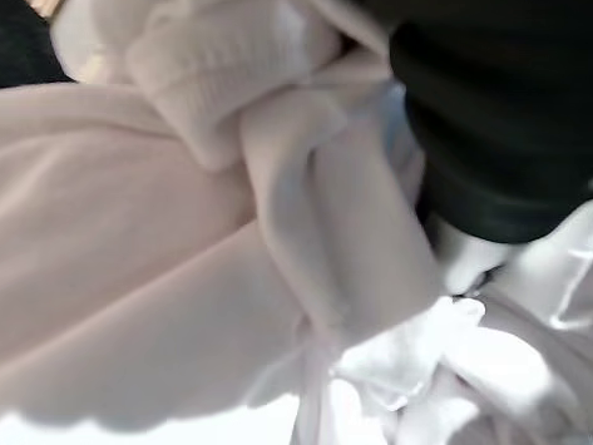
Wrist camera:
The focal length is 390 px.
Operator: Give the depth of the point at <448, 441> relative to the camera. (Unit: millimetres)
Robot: 111 millimetres
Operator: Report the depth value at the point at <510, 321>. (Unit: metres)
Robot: 0.103 metres
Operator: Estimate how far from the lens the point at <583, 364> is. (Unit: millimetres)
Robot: 105 millimetres
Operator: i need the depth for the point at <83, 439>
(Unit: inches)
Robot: 2.9 inches
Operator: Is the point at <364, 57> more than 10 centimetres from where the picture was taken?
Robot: no
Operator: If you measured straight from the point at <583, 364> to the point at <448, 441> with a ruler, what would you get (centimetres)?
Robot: 4.1 centimetres
